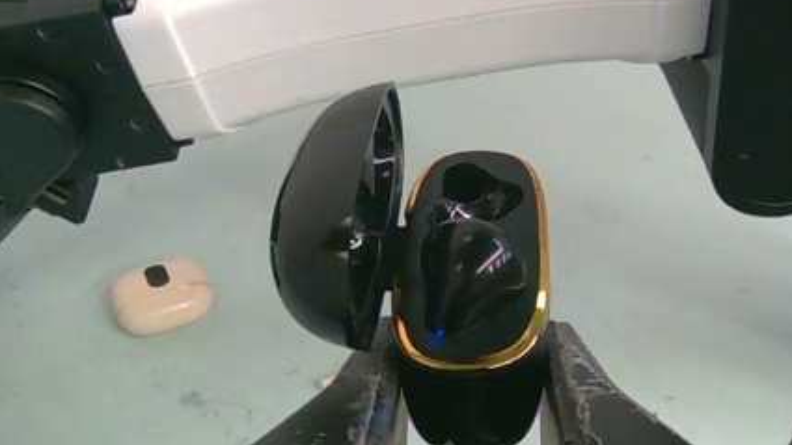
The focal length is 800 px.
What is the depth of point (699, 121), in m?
0.29
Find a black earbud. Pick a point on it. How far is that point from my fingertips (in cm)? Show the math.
Where the fingertips would meet: at (482, 335), depth ≈ 14.9 cm
Black earbud: at (476, 274), depth ≈ 11.4 cm
Ahead = object depth - fingertip depth = 11.4 - 14.9 = -3.5 cm
Right of the fingertips ≈ 0.0 cm
Down from the fingertips ≈ -1.3 cm
Distance = √(ahead² + right² + down²) = √((-3.5)² + 0.0² + (-1.3)²) = 3.7 cm
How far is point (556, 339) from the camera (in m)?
0.13
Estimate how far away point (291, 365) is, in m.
0.47
